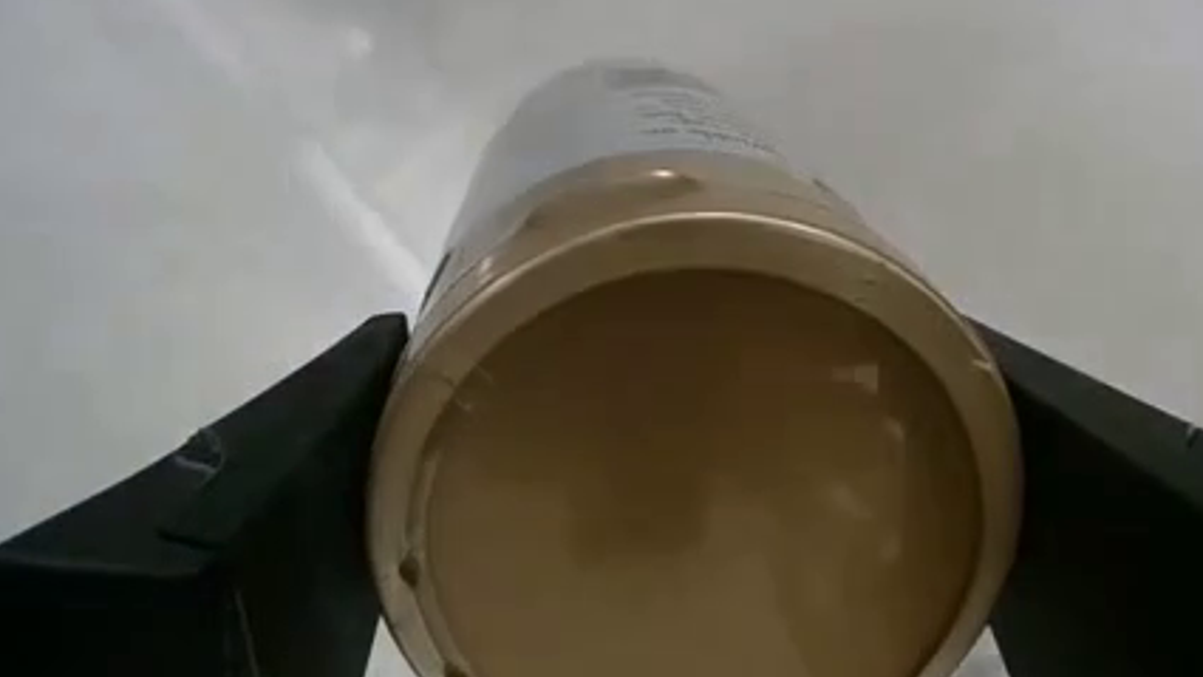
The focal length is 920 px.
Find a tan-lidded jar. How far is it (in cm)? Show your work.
Pixel: (697, 491)
Edges: (394, 392), (1003, 392)
Size in pixels = 1003 - 394 = 609 px
Physical size ≈ 5.3 cm
Distance from the camera = focal length * physical size / size in pixels = 920 * 5.3 / 609 = 8.0 cm
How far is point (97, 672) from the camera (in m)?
0.046
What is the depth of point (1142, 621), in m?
0.068
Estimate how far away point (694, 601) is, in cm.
8.6
